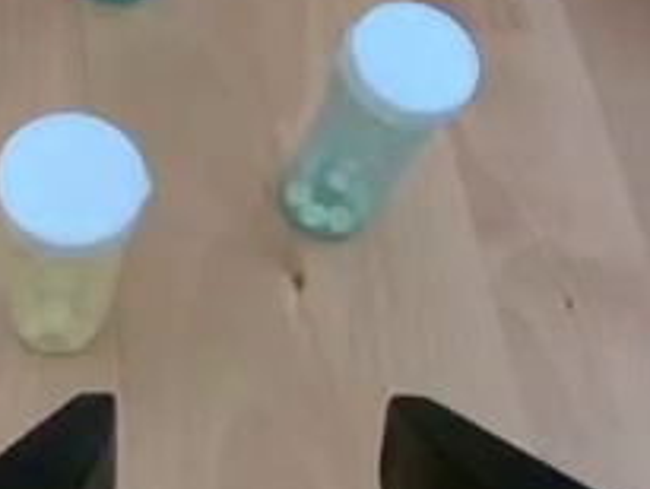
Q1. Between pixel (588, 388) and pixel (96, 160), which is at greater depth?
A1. Pixel (588, 388) is further away.

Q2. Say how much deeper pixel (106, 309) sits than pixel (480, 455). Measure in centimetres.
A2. Just about 13.7 centimetres.

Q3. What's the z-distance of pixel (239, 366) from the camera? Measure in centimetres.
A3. It's about 24.4 centimetres away.

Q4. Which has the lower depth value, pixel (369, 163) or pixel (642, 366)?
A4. That's pixel (369, 163).

